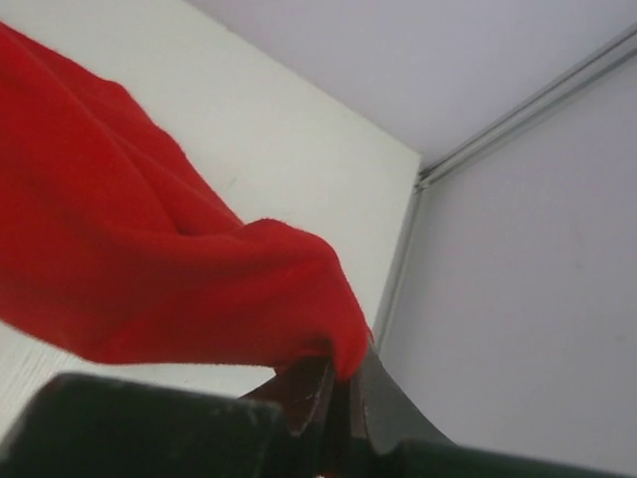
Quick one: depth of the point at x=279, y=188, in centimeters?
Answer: It's 61.3 centimeters away.
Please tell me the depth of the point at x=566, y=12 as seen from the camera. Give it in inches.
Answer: Approximately 19.2 inches.
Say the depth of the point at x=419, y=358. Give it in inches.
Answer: 22.4 inches or so.
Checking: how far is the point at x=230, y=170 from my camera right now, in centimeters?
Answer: I'd estimate 58.9 centimeters.
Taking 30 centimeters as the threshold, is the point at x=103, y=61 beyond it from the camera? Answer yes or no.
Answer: yes
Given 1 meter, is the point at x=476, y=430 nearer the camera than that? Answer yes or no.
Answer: yes
